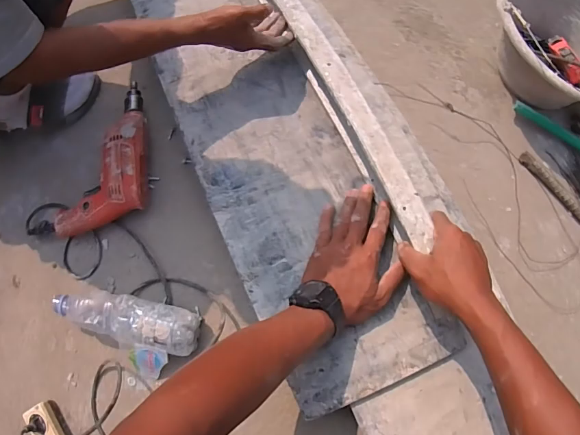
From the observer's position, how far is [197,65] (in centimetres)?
63.8

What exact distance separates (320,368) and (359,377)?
5.2 centimetres

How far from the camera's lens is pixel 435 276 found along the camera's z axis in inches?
16.73

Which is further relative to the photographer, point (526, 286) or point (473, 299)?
point (526, 286)

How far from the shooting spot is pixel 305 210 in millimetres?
565

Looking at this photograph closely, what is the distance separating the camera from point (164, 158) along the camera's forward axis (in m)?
0.66

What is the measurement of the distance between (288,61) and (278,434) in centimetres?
55.9

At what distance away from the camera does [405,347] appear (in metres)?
0.51

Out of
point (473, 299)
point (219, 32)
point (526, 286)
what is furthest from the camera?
point (526, 286)

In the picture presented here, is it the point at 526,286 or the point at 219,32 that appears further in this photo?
the point at 526,286

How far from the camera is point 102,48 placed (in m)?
0.47

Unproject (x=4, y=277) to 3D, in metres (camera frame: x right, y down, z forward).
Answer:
(-0.520, 0.085, 0.635)

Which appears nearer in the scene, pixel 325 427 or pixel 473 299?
pixel 473 299

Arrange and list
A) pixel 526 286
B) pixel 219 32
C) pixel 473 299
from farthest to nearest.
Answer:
pixel 526 286 > pixel 219 32 > pixel 473 299

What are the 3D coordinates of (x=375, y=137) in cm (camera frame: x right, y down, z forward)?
(10.3, -10.1, 50.8)

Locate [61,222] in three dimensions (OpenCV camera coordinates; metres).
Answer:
(-0.363, -0.004, 0.603)

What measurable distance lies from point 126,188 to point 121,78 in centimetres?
25.3

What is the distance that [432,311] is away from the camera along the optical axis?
1.708ft

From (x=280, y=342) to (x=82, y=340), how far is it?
0.40m

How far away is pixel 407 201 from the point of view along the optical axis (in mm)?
488

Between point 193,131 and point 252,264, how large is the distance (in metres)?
0.22

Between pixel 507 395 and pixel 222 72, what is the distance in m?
0.58

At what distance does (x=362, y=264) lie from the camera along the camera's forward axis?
496 millimetres
